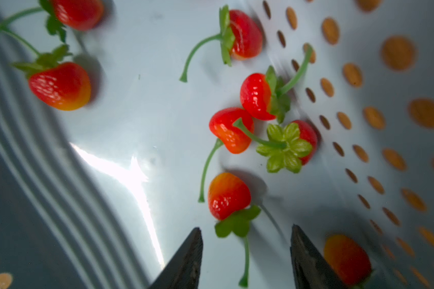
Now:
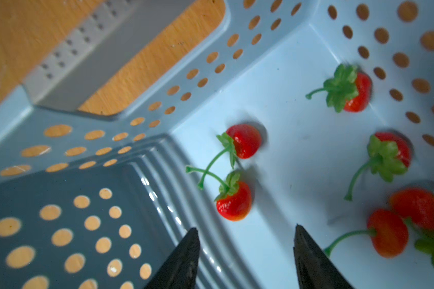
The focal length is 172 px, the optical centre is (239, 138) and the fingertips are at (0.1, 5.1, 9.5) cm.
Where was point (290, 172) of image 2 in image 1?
[139, 59]
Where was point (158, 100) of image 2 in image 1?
out of view
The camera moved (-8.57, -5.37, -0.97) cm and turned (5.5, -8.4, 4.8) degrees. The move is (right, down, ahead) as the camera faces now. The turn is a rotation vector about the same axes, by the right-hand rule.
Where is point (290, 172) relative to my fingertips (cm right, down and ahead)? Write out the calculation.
Match in image 1: (139, 59)
Lens distortion: small
Without the rotation = (139, 59) rotated by (-5.5, 8.4, -4.8) degrees = (168, 90)
Parallax in x = 168 - 290 = -122 px
Pixels from centre = 168 - 239 = -71 px
Depth = (focal length * move right - pixels from centre * move ahead) / parallax = (172 * (-8.57) - (-71) * (-0.97)) / (-122) = (-1474.04 - 68.87) / (-122) = -1542.91 / (-122) = 12.6 cm
Right of the camera: about 3.7 cm
Down from the camera: about 2.3 cm
From the fingertips = (right, down, depth) - fingertips = (3.7, 2.3, 12.6) - (0.1, 5.1, 9.5) = (3.6, -2.8, 3.1) cm
Would the fingertips close on that exact spot? no
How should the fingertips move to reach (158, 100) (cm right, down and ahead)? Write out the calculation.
Match in image 1: out of view, so can't triangulate
Depth: about 9.9 cm
Right of the camera: about -4.7 cm
Down from the camera: about -2.0 cm
From the fingertips = (right, down, depth) - fingertips = (-4.7, -2.0, 9.9) - (0.1, 5.1, 9.5) = (-4.8, -7.1, 0.4) cm
Would the fingertips close on that exact spot? no
